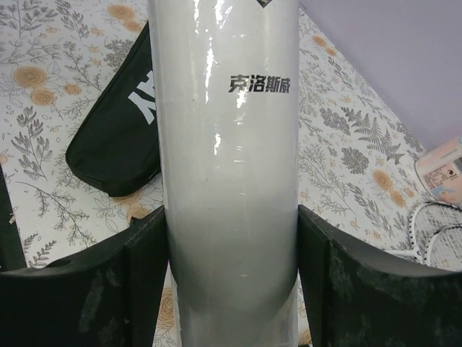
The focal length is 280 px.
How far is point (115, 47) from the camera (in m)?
0.464
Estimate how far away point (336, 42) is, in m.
0.703
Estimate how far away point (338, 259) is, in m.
0.084
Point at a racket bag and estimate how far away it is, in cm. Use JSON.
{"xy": [112, 151], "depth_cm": 35.3}
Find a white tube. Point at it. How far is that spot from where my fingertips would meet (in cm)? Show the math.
Where the fingertips would meet: at (230, 213), depth ≈ 14.9 cm
White tube: at (225, 54), depth ≈ 9.0 cm
Ahead = object depth - fingertip depth = 9.0 - 14.9 = -5.9 cm
Right of the fingertips ≈ -0.1 cm
Down from the fingertips ≈ -5.8 cm
Distance = √(ahead² + right² + down²) = √((-5.9)² + (-0.1)² + (-5.8)²) = 8.3 cm
